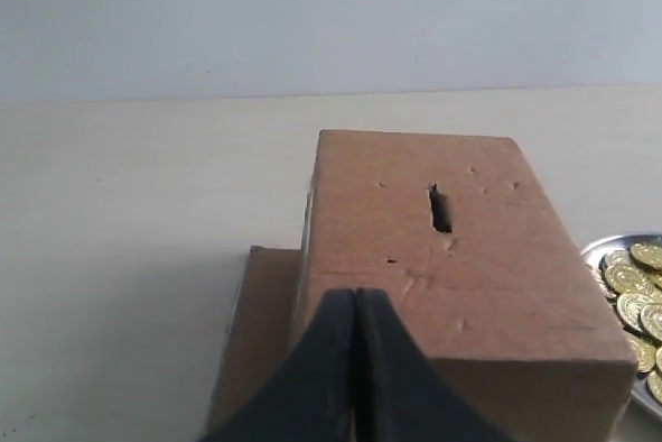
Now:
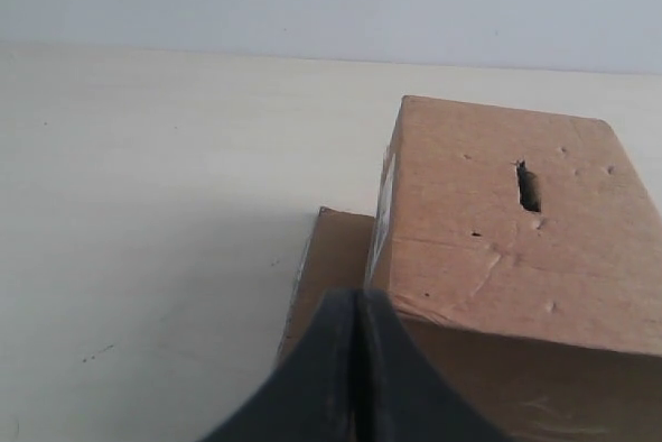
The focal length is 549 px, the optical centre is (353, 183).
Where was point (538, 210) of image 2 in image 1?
[449, 231]
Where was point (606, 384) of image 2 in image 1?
[519, 393]
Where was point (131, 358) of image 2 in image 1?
[56, 427]
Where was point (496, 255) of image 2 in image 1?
[410, 279]
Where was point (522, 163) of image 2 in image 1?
[434, 186]
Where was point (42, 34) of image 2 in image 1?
out of view
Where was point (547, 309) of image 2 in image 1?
[458, 327]
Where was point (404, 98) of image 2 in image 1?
[321, 132]
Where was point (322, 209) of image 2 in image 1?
[253, 248]
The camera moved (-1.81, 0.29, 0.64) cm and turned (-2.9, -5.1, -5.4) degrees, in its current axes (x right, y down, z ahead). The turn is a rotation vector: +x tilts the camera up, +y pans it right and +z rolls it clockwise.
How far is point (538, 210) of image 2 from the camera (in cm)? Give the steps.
Same point in image 1: (449, 231)
Lens distortion: small
Corrected for the turn = (449, 231) rotated by (2.9, 5.1, 5.4) degrees = (496, 215)
Parallax in x = 496 - 538 = -42 px
Pixels from centre = 496 - 353 = 143 px
Depth = (focal length * move right - pixels from centre * move ahead) / parallax = (549 * (-1.81) - 143 * 0.64) / (-42) = (-993.69 - 91.52) / (-42) = -1085.21 / (-42) = 25.8 cm
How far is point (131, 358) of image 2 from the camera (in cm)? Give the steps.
Same point in image 1: (56, 427)
Lens distortion: small
Corrected for the turn = (56, 427) rotated by (2.9, 5.1, 5.4) degrees = (103, 360)
Parallax in x = 103 - 131 = -28 px
Pixels from centre = 103 - 353 = -250 px
Depth = (focal length * move right - pixels from centre * move ahead) / parallax = (549 * (-1.81) - (-250) * 0.64) / (-28) = (-993.69 - (-160)) / (-28) = -833.69 / (-28) = 29.8 cm
